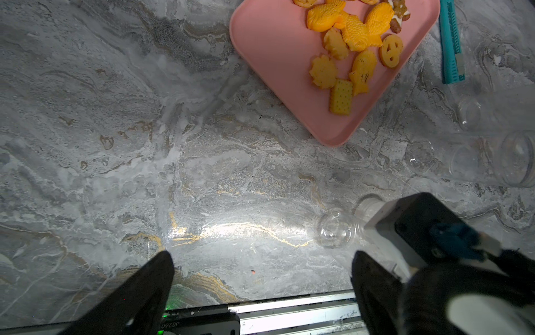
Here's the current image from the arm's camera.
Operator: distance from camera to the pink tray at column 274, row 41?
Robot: 254 millimeters
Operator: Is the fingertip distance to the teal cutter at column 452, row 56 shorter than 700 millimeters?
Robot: Yes
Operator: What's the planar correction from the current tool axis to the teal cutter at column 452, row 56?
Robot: Right: 324 millimeters / up: 89 millimeters
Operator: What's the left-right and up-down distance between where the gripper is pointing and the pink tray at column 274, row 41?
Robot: Right: 15 millimeters / up: 106 millimeters
